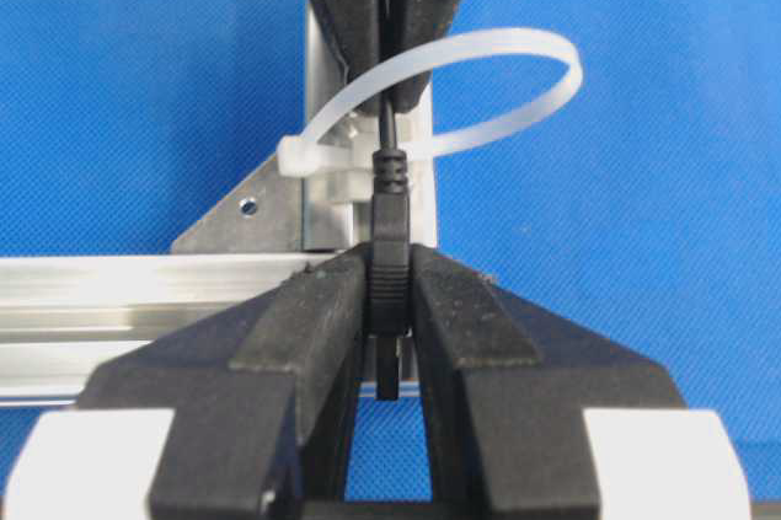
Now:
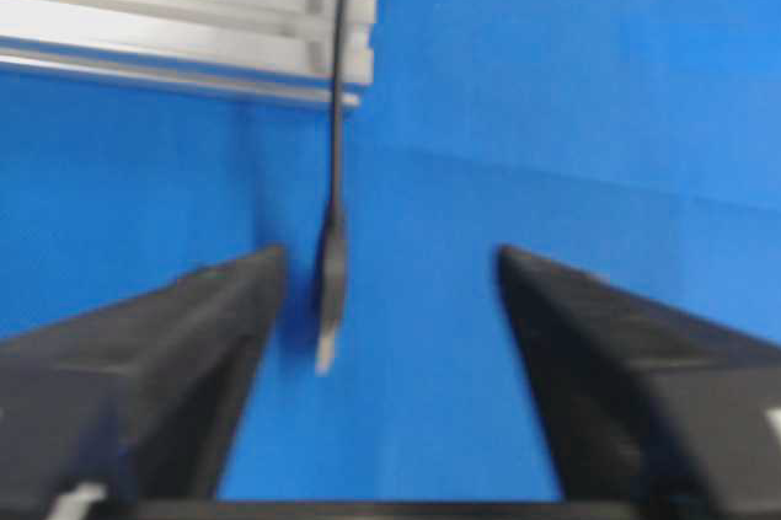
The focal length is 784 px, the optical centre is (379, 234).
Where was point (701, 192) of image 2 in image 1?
out of view
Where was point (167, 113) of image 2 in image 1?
hidden
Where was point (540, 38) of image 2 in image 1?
[672, 246]
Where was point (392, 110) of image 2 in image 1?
hidden
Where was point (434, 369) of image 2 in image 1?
out of view
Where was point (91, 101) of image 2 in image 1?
hidden
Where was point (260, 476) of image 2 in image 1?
out of view
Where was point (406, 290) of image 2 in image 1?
out of view
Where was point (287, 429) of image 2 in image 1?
out of view
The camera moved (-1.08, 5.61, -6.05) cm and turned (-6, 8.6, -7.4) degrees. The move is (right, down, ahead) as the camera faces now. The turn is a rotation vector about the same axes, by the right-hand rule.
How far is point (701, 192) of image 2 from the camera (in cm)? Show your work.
Same point in image 1: out of view, so can't triangulate
Depth by eye ~ 26.9 cm
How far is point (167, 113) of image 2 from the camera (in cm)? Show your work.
Same point in image 1: hidden, so can't triangulate
Depth by eye ~ 23.2 cm
